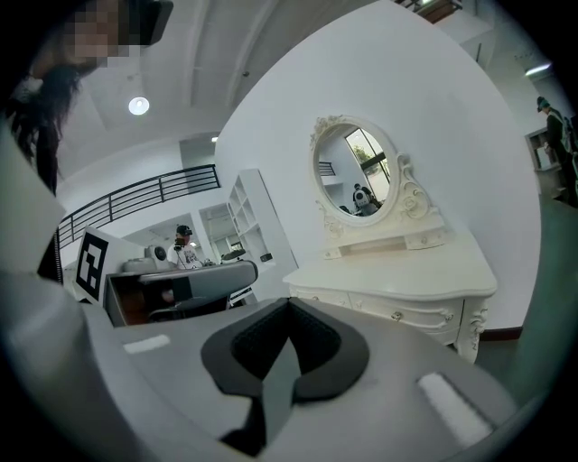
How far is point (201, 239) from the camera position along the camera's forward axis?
9.093ft

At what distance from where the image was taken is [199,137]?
10.018ft

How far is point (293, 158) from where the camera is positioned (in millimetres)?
1037

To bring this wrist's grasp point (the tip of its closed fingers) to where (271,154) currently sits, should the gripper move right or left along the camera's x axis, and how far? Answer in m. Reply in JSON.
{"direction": "left", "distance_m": 0.173}

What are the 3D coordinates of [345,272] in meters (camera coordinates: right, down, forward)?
(0.269, 0.204, 0.608)

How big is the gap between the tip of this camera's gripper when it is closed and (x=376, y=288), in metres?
0.442

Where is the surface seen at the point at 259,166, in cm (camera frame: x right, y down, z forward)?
(-34.9, -75.2, 147.8)

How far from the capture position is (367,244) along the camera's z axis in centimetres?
70.2

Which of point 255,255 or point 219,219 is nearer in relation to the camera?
point 255,255

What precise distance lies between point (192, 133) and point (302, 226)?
4.183m

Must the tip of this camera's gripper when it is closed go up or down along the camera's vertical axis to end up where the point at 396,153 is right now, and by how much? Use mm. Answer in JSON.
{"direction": "up", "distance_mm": 403}

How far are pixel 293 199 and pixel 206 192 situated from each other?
2.810m

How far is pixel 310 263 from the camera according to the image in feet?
3.240

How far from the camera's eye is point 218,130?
10.209 feet

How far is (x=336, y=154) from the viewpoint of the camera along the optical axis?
2.459ft

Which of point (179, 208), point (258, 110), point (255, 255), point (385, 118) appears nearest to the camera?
point (385, 118)

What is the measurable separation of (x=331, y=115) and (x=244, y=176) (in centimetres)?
108.4

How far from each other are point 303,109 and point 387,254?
3.477ft

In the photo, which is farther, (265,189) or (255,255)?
(255,255)

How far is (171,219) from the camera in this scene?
2.519 metres

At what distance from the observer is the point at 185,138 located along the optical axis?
276.7cm

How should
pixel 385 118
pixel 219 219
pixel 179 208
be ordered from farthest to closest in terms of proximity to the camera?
pixel 219 219 > pixel 179 208 > pixel 385 118

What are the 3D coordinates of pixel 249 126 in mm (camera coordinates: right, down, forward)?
(-478, -1252, 1361)

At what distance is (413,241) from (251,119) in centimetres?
184.8

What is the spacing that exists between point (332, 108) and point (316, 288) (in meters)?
1.009

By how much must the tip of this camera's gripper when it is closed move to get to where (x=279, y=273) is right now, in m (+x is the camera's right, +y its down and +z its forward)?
(-0.100, 0.411, 1.305)

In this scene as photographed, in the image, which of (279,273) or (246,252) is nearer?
(279,273)
